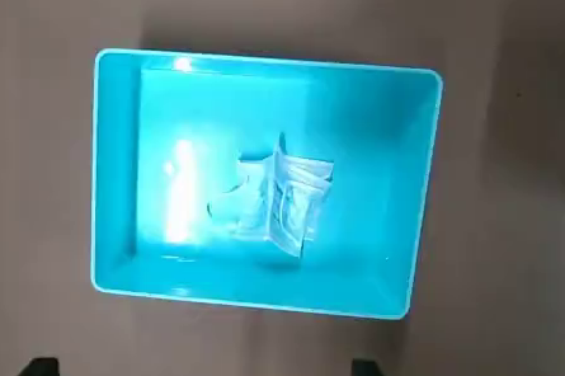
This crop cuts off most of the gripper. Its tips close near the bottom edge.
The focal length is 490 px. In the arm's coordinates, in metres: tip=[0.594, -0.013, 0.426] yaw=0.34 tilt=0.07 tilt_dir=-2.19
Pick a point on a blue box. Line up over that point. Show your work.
Blue box: pixel (177, 114)
Spot straight below the gripper: (253, 190)
Gap right in the image: about -0.089 m
Gap up in the image: about 0.088 m
Image right, in the arm's axes = (cos(yaw), sin(yaw)) = (cos(0.34), sin(0.34)) = (0.943, 0.333)
Image up, in the arm's axes = (-sin(yaw), cos(yaw)) = (-0.333, 0.943)
Move = gap right * image right + gap up * image up = -0.089 * (0.943, 0.333) + 0.088 * (-0.333, 0.943) = (-0.113, 0.053) m
Goal = tip + move = (0.594, -0.013) + (-0.113, 0.053) = (0.481, 0.040) m
Length of the move = sqrt((-0.113)^2 + 0.053^2) = 0.125 m
Lined up before moving (within 0.02 m)? 0.125 >= 0.02, so no
